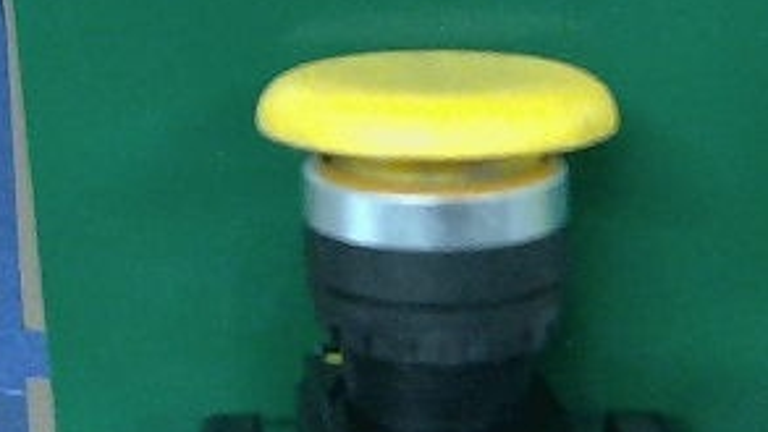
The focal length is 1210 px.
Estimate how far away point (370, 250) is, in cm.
13.0
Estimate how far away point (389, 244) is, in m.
0.129
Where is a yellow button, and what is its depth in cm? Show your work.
Position in the image: (378, 106)
Endpoints: (258, 106), (614, 106)
Apparent size = 614 − 258 = 356 px
Actual size ≈ 4.1 cm
Depth = focal length × actual size ÷ apparent size = 1210 × 4.1 ÷ 356 = 13.9 cm
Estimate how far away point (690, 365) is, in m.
0.152
